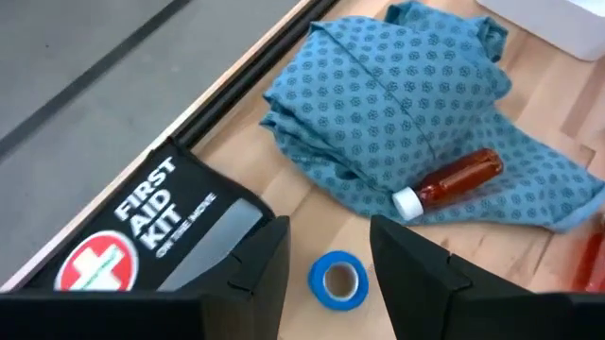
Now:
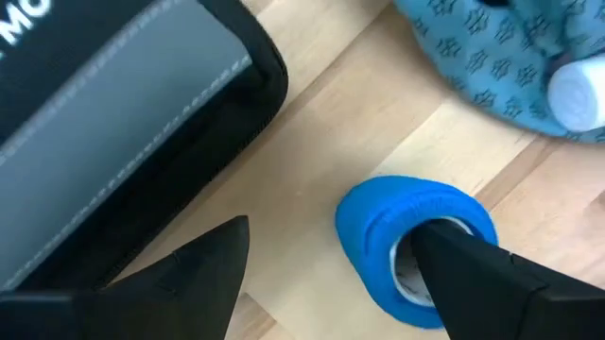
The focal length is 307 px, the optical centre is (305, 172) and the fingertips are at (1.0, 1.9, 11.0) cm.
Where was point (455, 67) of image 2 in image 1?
[347, 202]
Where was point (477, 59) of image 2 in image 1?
[354, 198]
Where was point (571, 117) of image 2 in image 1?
[403, 215]
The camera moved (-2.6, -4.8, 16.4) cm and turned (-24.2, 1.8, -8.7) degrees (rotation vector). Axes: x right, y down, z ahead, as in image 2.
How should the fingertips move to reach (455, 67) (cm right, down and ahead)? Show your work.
In image 1: (347, 202)
Lens distortion: small
Without the rotation = (347, 202) rotated by (24.2, -1.8, 8.7) degrees = (344, 75)
Parallax in x = 344 - 455 = -111 px
Pixels from centre = 344 - 305 = 39 px
Depth = (focal length × move right - pixels from centre × move ahead) / parallax = (307 × (-2.6) - 39 × 16.4) / (-111) = (-798.2 - 639.6) / (-111) = -1437.8 / (-111) = 13.0 cm
Right of the camera = (x - centre x) × depth / focal length = (455 - 305) × 13.0 / 307 = 6.4 cm
Down from the camera = (y - centre y) × depth / focal length = (67 - 172) × 13.0 / 307 = -4.4 cm
From the fingertips = (right, down, depth) - fingertips = (6.4, -4.4, 13.0) - (1.0, 1.9, 11.0) = (5.4, -6.3, 2.0) cm
Between the fingers? no
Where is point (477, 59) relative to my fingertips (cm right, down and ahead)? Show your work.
In image 1: (354, 198)
Lens distortion: small
Without the rotation = (354, 198) rotated by (24.2, -1.8, 8.7) degrees = (352, 72)
Parallax in x = 352 - 477 = -125 px
Pixels from centre = 352 - 305 = 47 px
Depth = (focal length × move right - pixels from centre × move ahead) / parallax = (307 × (-2.6) - 47 × 16.4) / (-125) = (-798.2 - 770.8) / (-125) = -1569 / (-125) = 12.6 cm
Right of the camera ≈ 7.2 cm
Down from the camera ≈ -4.7 cm
From the fingertips = (right, down, depth) - fingertips = (7.2, -4.7, 12.6) - (1.0, 1.9, 11.0) = (6.2, -6.6, 1.6) cm
Between the fingers? no
